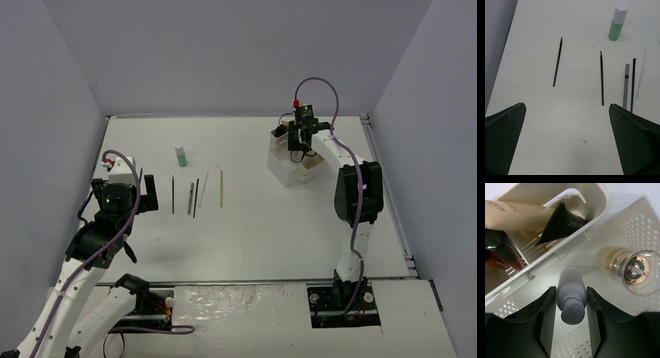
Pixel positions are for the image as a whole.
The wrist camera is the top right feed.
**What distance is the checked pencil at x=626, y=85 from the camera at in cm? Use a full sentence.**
The depth of the checked pencil at x=626, y=85 is 38 centimeters.

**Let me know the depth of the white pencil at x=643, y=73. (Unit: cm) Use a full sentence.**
Along the camera's viewing axis, the white pencil at x=643, y=73 is 39 centimeters out.

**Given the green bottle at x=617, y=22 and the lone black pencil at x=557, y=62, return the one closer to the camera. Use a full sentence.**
Of the green bottle at x=617, y=22 and the lone black pencil at x=557, y=62, the lower depth value goes to the green bottle.

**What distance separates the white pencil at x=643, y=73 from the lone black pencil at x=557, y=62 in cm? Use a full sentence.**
The actual distance between the white pencil at x=643, y=73 and the lone black pencil at x=557, y=62 is close to 24 centimeters.

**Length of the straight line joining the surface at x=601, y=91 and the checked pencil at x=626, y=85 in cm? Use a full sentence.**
From the surface at x=601, y=91 to the checked pencil at x=626, y=85 it is 7 centimeters.

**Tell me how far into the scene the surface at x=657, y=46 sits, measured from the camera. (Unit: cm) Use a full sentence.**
The estimated depth of the surface at x=657, y=46 from the camera is 41 centimeters.

